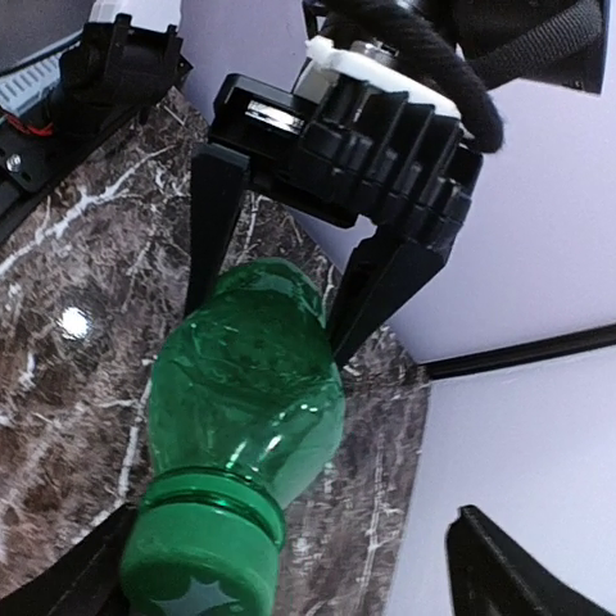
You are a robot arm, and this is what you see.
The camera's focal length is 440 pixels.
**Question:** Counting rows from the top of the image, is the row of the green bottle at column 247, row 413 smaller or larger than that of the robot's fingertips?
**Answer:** smaller

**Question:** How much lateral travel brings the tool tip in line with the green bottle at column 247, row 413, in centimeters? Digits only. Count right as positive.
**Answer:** -1.3

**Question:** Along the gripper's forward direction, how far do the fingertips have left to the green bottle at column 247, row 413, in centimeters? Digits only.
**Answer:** 1.8

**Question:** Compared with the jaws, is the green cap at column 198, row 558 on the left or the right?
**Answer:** left

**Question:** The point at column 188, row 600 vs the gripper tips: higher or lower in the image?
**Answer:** lower

